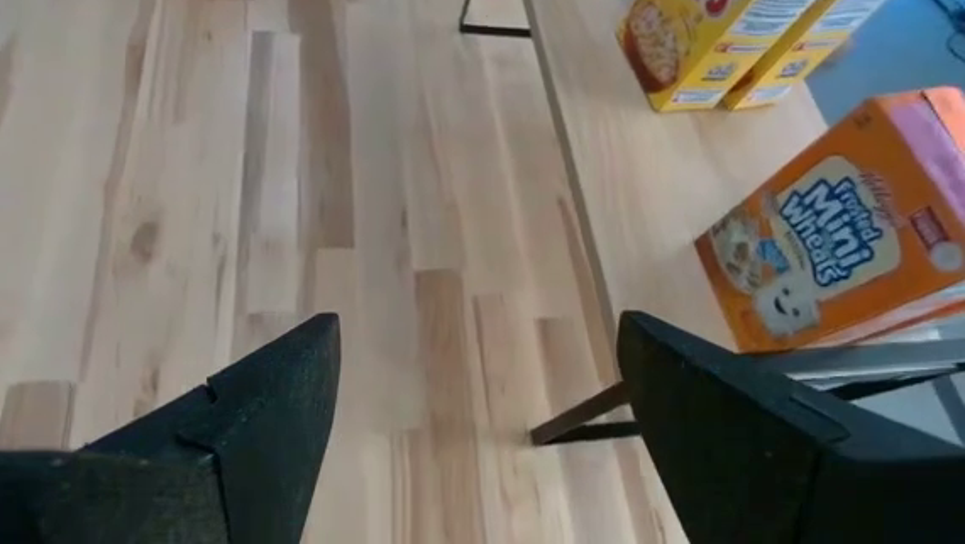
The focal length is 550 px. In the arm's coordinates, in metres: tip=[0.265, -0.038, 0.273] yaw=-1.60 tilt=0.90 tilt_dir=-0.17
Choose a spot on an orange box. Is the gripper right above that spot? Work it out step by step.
Orange box: pixel (832, 256)
Where the gripper would land: (371, 487)
Gap right in the picture ≈ 0.165 m
Gap up in the picture ≈ 0.068 m
Picture right, in the arm's axes = (cos(yaw), sin(yaw)) = (cos(-1.60), sin(-1.60)) = (-0.029, -1.000)
Picture up, in the arm's axes = (-sin(yaw), cos(yaw)) = (1.000, -0.029)
Move = gap right × picture right + gap up × picture up = 0.165 × (-0.029, -1.000) + 0.068 × (1.000, -0.029) = (0.063, -0.167) m
Goal = tip + move = (0.265, -0.038) + (0.063, -0.167) = (0.328, -0.205) m
Distance to move = √(0.063² + (-0.167)²) = 0.178 m
Lined up (within 0.02 m)? 0.178 ≥ 0.02, so no
